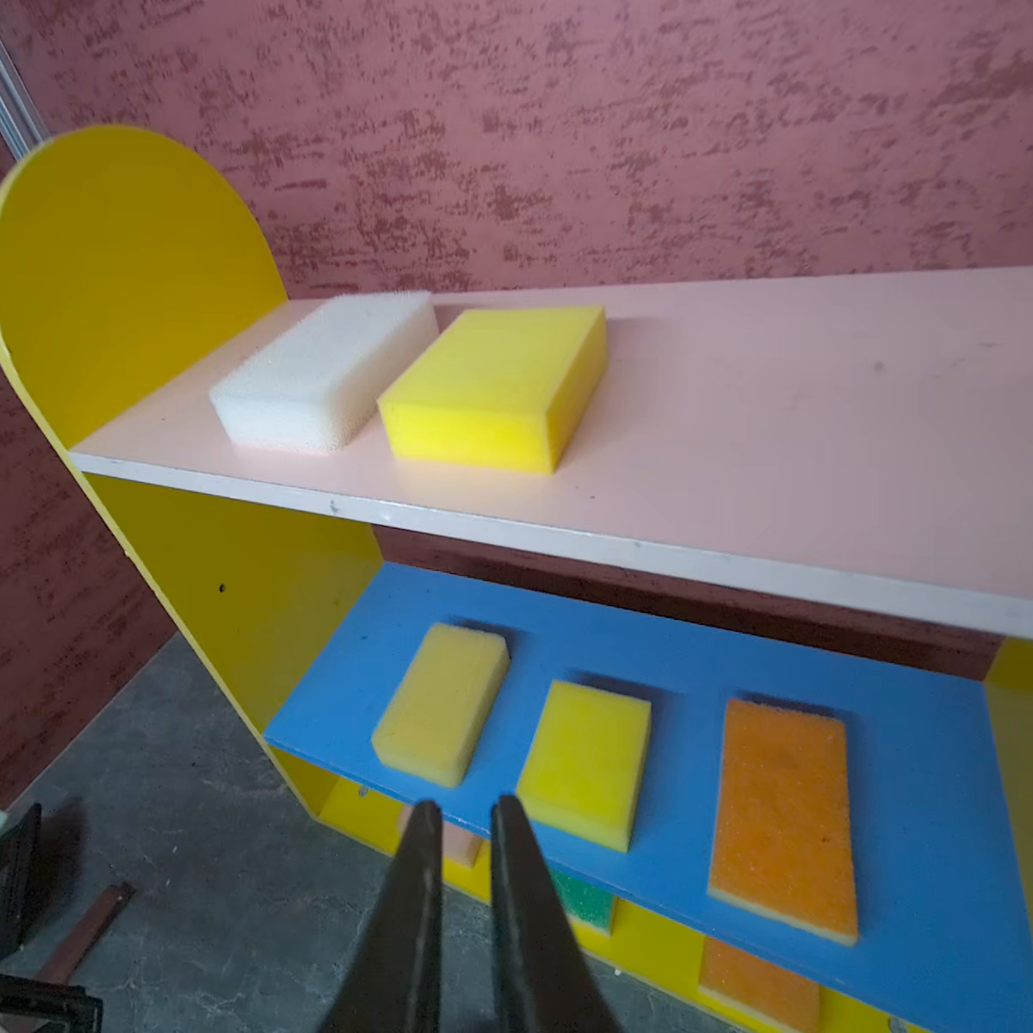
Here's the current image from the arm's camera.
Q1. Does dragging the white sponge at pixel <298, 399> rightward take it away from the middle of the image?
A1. no

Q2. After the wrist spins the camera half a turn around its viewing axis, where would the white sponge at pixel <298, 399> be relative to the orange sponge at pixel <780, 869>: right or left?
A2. right

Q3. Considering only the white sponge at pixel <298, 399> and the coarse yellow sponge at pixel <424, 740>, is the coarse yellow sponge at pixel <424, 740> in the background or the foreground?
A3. the background

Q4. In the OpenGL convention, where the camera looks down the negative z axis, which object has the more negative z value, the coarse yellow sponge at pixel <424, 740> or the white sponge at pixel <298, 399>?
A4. the coarse yellow sponge

